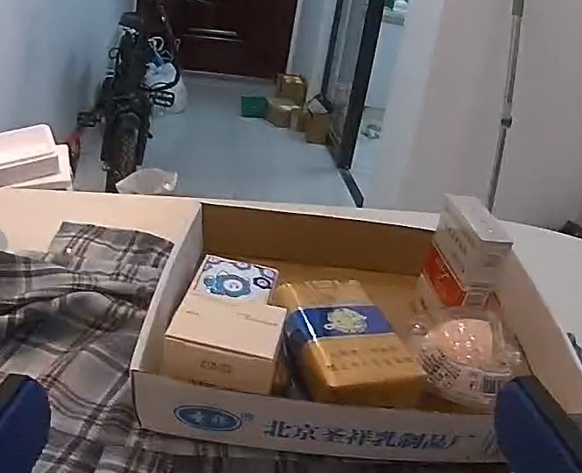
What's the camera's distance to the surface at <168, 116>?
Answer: 10.1 ft
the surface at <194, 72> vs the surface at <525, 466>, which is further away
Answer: the surface at <194, 72>
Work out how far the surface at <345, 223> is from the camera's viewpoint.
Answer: 1.3 ft
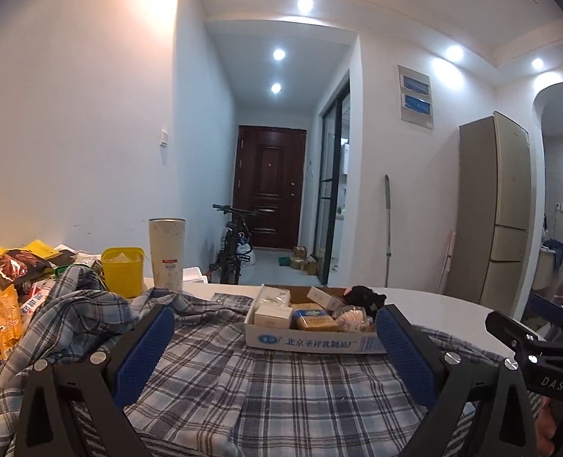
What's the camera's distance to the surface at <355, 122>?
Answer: 5.5 ft
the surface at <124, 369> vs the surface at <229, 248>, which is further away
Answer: the surface at <229, 248>
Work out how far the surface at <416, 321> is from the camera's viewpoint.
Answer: 1.5 ft
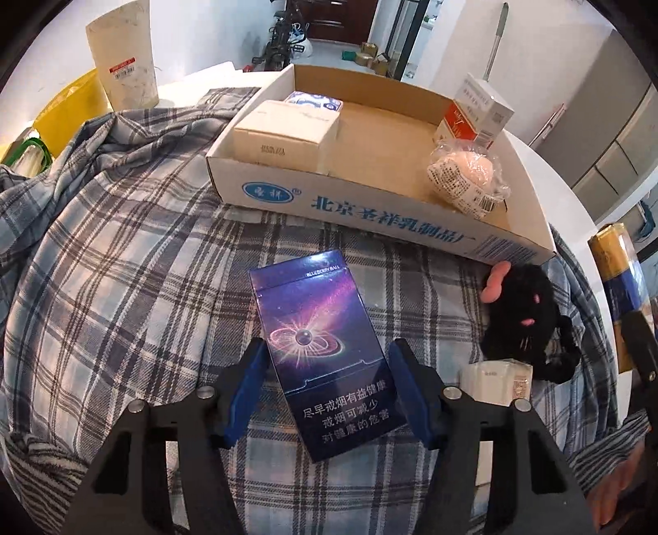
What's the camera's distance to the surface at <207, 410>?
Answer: 0.2 ft
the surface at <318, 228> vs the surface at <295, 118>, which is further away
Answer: the surface at <318, 228>
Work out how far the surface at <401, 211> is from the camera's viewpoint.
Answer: 0.4 ft
